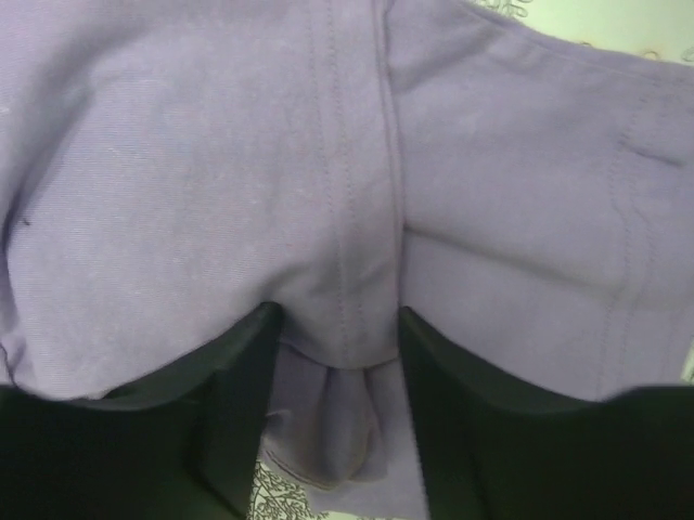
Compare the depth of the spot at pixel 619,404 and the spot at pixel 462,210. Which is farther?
spot at pixel 462,210

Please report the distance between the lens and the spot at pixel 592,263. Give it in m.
0.145

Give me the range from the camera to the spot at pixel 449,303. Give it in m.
0.153

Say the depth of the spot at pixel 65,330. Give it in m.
0.152

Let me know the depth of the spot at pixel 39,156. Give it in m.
0.140

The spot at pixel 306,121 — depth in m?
0.141

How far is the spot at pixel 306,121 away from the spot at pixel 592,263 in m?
0.109

